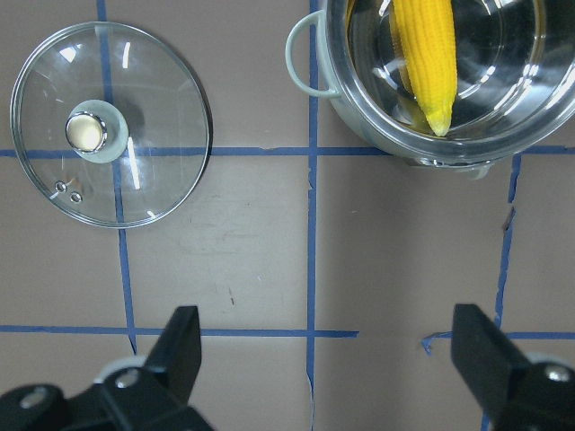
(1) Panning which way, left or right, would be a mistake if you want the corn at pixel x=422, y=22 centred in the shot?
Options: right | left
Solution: left
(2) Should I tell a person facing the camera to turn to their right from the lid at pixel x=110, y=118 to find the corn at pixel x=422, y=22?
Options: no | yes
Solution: no
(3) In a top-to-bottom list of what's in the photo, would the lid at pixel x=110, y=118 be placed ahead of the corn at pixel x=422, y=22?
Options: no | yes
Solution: no
